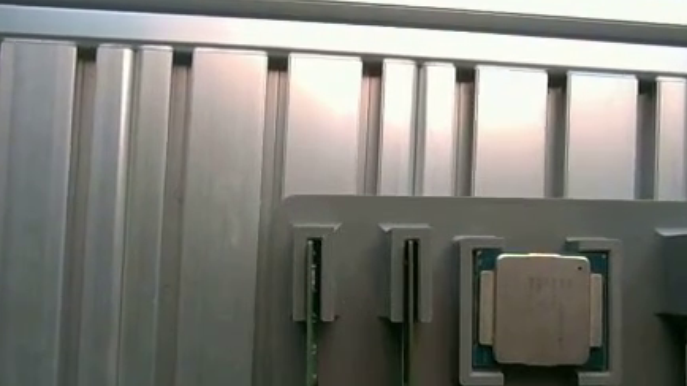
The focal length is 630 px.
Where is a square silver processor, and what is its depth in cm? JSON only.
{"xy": [540, 290], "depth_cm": 24.1}
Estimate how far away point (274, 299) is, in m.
0.256
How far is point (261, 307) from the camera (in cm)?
25.8
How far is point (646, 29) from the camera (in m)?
0.271
